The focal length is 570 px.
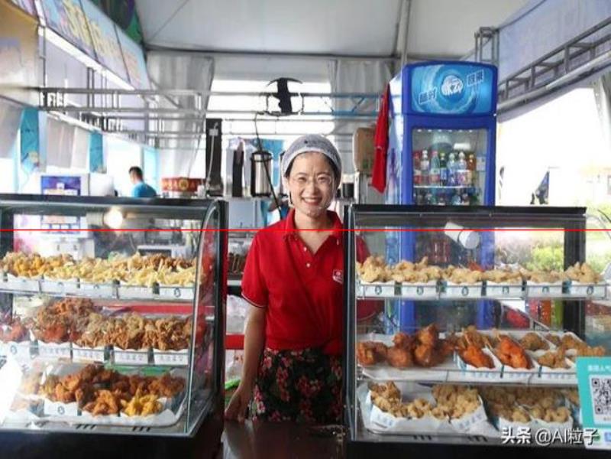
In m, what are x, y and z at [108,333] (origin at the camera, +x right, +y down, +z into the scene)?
(-0.54, 0.28, 1.55)

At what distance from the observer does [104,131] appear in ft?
27.1

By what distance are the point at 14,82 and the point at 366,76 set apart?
22.4 feet

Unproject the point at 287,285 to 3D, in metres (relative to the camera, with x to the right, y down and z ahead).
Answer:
(-0.06, 0.20, 1.98)

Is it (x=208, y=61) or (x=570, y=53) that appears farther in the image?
(x=208, y=61)

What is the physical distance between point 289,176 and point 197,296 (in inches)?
23.4

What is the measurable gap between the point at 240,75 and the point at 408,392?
10.3m

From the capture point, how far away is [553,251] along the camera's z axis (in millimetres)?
1721

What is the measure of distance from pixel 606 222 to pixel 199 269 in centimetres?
118

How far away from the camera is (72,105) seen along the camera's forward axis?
24.3 feet

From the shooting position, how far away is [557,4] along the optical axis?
5668 millimetres

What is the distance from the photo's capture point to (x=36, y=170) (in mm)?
6430

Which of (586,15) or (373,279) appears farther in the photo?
(586,15)

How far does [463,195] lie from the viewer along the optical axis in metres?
4.81

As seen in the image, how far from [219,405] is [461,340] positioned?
764mm

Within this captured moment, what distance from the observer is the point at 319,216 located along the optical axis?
197 cm

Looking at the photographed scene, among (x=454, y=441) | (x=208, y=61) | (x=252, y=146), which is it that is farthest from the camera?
(x=208, y=61)

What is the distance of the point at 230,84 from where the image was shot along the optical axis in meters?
11.3

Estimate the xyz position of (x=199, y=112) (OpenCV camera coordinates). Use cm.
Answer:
(-126, -138, 673)

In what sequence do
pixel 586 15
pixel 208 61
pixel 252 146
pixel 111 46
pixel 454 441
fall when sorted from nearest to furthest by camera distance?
pixel 454 441, pixel 586 15, pixel 252 146, pixel 111 46, pixel 208 61

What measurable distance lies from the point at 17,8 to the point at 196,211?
5.30 m

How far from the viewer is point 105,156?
923 centimetres

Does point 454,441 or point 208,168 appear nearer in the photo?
point 454,441
